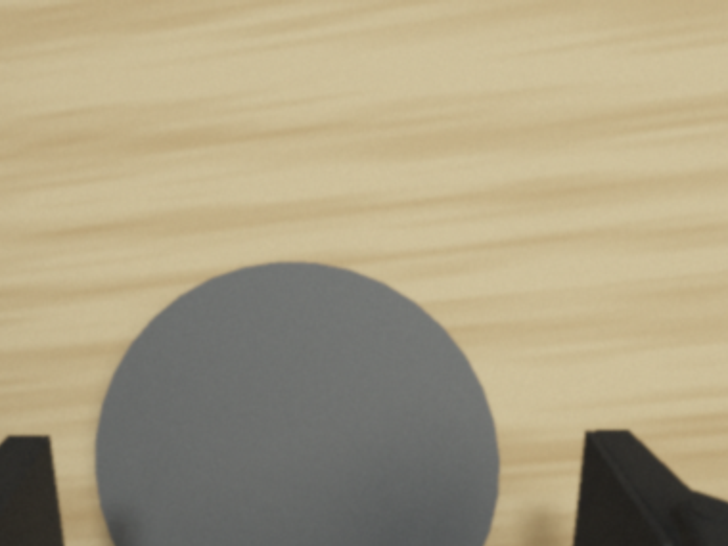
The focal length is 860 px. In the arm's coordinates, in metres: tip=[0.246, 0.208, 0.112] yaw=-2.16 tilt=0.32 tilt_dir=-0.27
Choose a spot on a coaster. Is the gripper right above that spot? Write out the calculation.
Coaster: at (297, 464)
Where the gripper would land: (338, 445)
Offset right in the image ≈ -0.008 m
Offset up in the image ≈ -0.004 m
Image right, in the arm's axes = (cos(yaw), sin(yaw)) = (cos(-2.16), sin(-2.16)) = (-0.556, -0.831)
Image up, in the arm's axes = (-sin(yaw), cos(yaw)) = (0.831, -0.556)
Move = offset right × image right + offset up × image up = -0.008 × (-0.556, -0.831) + (-0.004) × (0.831, -0.556) = (0.001, 0.009) m
Target = tip + move = (0.246, 0.208) + (0.001, 0.009) = (0.247, 0.217) m
Length of the move = √(0.001² + 0.009²) = 0.009 m
Lined up (within 0.02 m)? 0.009 < 0.02, so yes
